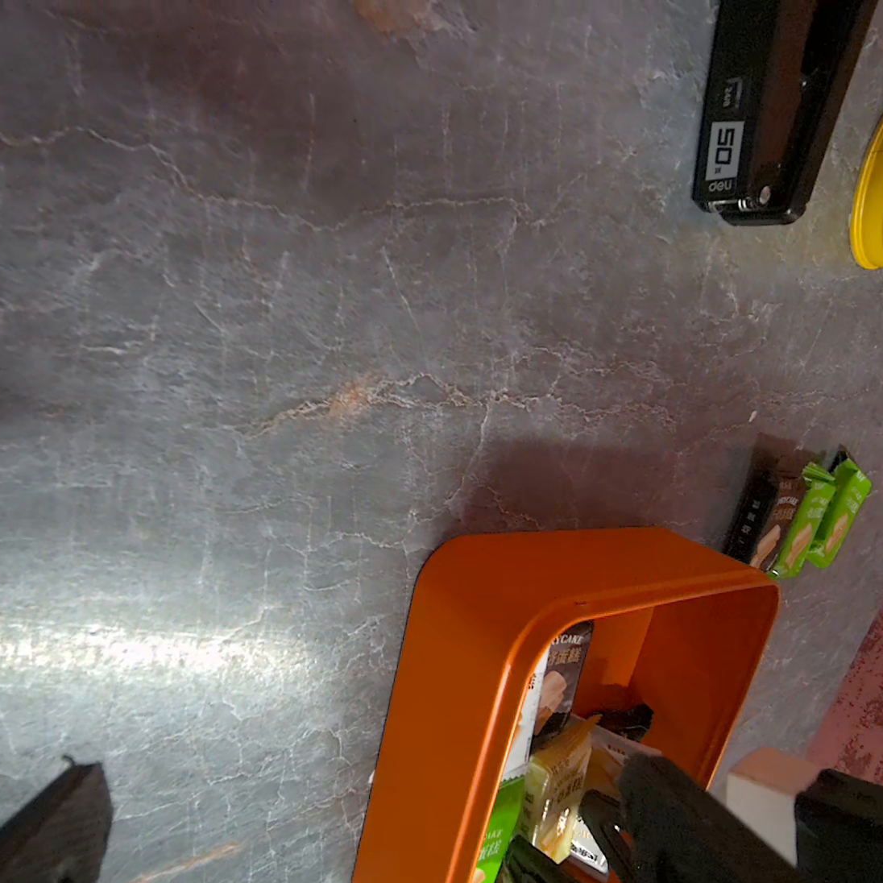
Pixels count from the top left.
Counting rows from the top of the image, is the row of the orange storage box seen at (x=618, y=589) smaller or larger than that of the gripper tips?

Smaller.

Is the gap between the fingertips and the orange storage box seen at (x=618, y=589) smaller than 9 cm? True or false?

False.

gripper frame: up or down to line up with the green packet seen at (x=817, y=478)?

Down.

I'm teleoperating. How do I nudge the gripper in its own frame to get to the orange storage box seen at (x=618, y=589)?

9.3 cm to the right, 3.7 cm down and 10.1 cm forward.

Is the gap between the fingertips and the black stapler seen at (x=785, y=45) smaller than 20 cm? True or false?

False.

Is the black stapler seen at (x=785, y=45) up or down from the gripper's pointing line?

Up.

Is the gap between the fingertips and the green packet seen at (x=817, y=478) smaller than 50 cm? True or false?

True.

